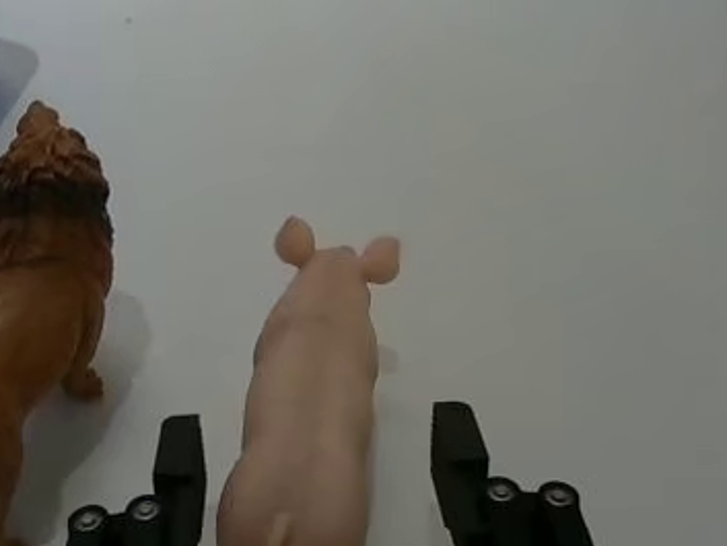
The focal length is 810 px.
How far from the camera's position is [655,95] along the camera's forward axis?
0.338m

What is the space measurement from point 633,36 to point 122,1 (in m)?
0.224

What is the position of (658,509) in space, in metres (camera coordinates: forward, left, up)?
(0.221, -0.076, -0.061)

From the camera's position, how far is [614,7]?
37.6 centimetres

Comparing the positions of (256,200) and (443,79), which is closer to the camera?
(256,200)

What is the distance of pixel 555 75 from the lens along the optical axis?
339mm

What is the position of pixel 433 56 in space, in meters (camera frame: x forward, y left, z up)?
(0.337, -0.029, 0.090)

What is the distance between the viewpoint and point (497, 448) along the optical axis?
22.6cm

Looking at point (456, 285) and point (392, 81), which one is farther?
point (392, 81)

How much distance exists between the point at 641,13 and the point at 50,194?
0.297 m

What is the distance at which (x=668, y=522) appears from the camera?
0.219 m

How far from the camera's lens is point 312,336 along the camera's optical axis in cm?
17.4

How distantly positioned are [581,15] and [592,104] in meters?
0.062

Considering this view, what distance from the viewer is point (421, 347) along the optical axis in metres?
0.244

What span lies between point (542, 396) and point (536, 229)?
2.61 inches

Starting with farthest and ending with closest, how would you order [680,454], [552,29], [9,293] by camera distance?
[552,29] > [680,454] > [9,293]

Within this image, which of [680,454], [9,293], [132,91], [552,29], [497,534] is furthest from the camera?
[552,29]

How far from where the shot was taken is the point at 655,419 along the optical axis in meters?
0.239

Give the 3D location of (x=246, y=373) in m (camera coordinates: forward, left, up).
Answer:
(0.230, 0.033, -0.028)

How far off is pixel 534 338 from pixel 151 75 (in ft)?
0.574

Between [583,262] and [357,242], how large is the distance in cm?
7.5

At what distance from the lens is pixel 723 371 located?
0.828 feet

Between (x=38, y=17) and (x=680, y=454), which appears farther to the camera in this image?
(x=38, y=17)
